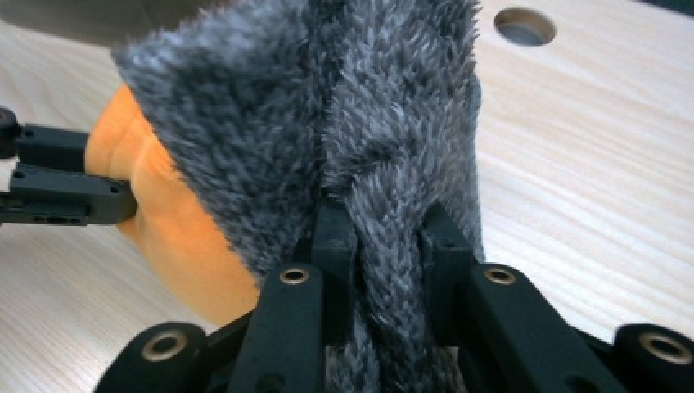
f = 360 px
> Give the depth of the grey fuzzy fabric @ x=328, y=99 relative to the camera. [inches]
3.4
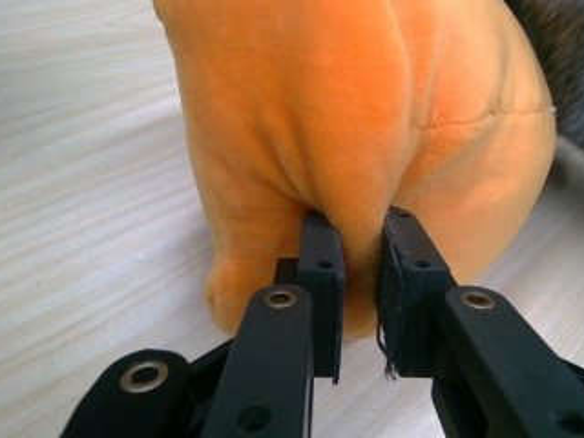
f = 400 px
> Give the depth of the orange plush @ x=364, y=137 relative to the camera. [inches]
3.3
